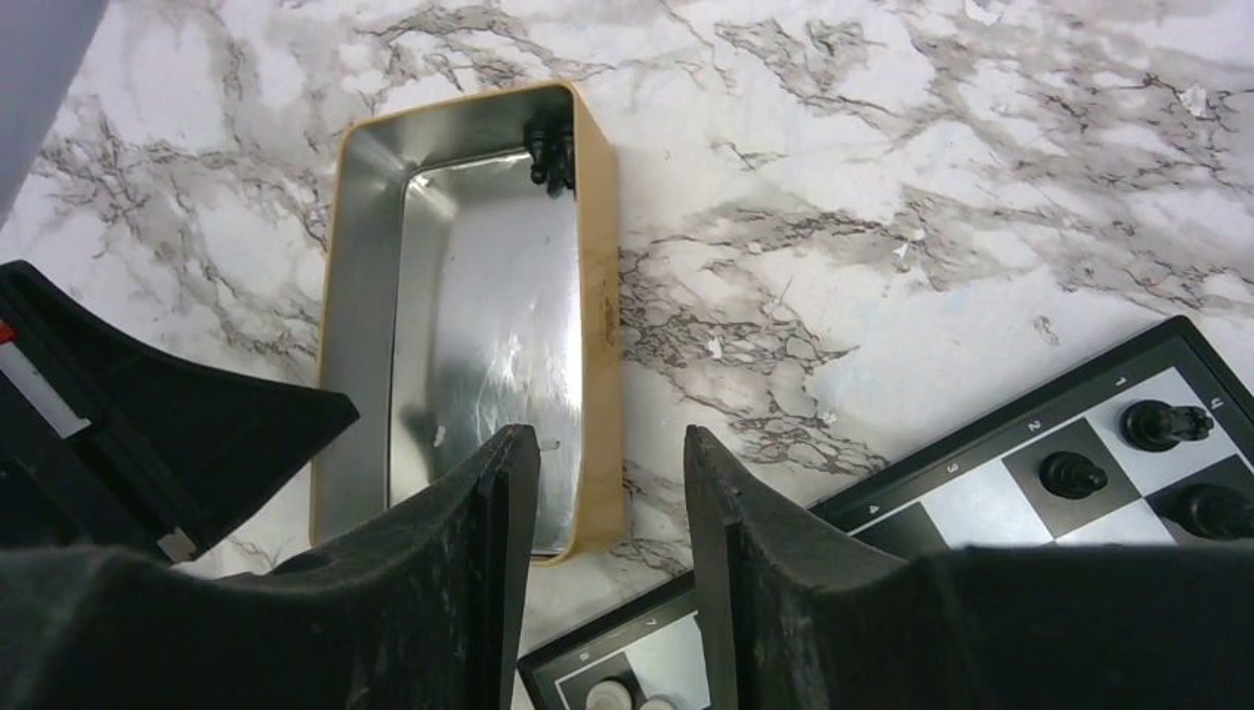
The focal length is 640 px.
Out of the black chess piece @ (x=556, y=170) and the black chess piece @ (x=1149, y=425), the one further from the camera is the black chess piece @ (x=556, y=170).
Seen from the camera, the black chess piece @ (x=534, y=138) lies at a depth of 11.8 inches.
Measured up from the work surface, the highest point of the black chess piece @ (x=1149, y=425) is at 1.7 inches.
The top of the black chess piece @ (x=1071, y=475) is 1.5 inches above the work surface.
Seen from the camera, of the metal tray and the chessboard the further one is the metal tray.
